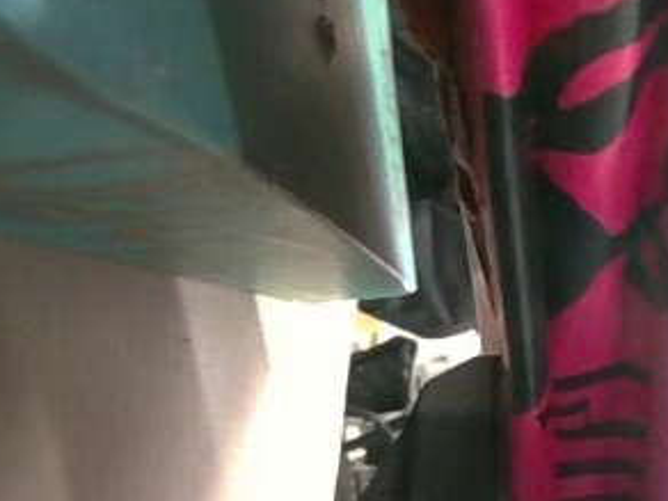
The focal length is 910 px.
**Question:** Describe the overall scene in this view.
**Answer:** A pale, teal-tinted object with a sharp corner fills the upper left, above a pale surface with a bright patch of light. Pink material with black markings hangs or stands along the right side. Several dark, blurry items are crowded in the gap between them.

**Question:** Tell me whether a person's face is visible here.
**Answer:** No, no face is visible.

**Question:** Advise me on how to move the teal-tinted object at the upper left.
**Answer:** Move it slowly, minding its sharp corner.

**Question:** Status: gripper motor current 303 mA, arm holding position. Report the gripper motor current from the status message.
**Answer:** The gripper motor current is 303 mA.

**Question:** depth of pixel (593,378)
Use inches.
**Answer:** 2.5in

